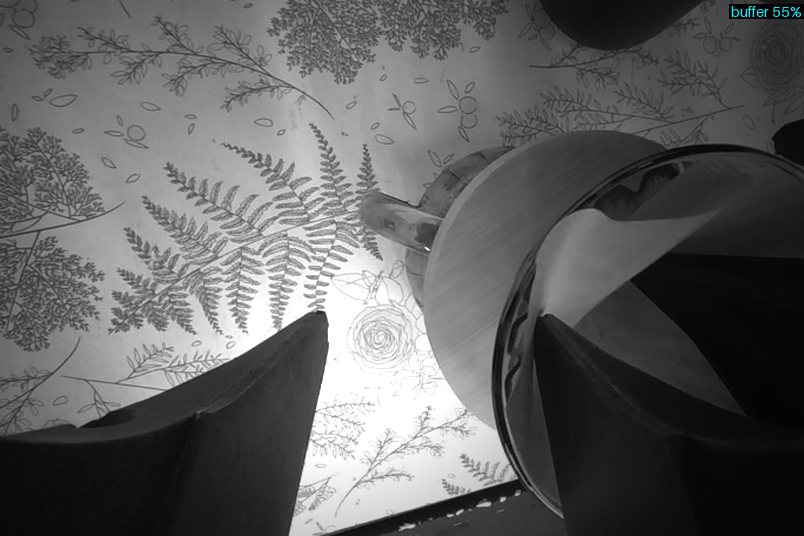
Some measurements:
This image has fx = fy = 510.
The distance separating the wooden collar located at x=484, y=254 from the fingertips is 3.6 centimeters.
